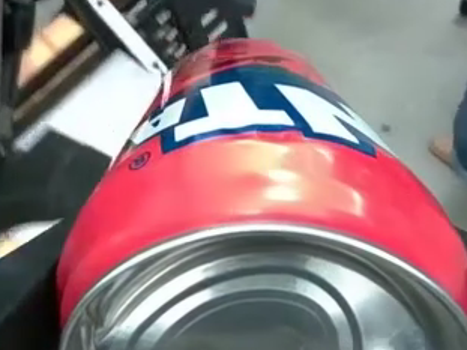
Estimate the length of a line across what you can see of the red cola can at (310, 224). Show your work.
Physical size ≈ 5.5 cm
Opposite edges: (75, 224), (449, 224)
Size in the image = 449 − 75 = 374 px
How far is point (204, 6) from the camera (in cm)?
13.6
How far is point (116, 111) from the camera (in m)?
0.699
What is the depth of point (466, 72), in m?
1.487
